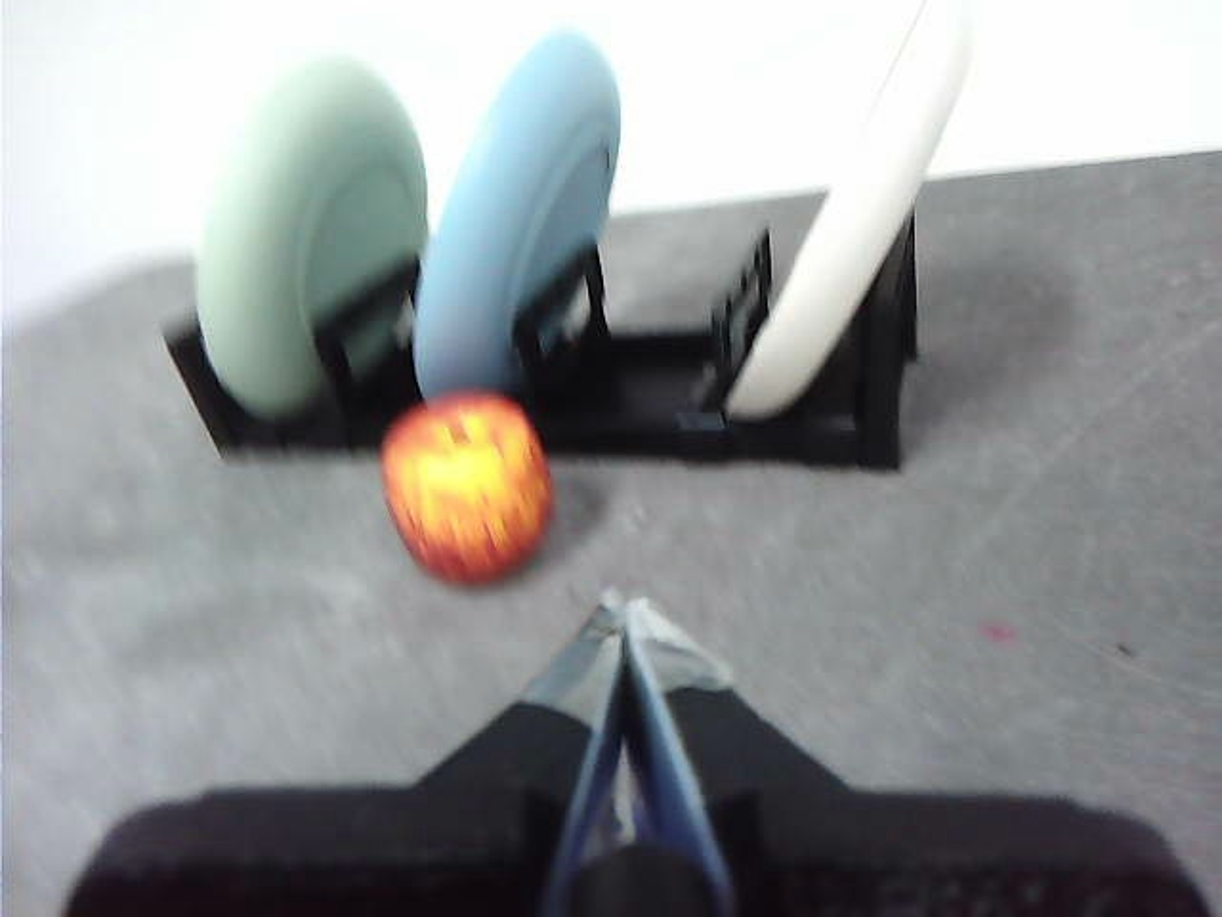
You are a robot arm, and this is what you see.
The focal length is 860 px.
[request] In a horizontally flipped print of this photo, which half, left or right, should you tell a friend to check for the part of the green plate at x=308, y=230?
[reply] right
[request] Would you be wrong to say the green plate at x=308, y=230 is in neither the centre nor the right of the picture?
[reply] no
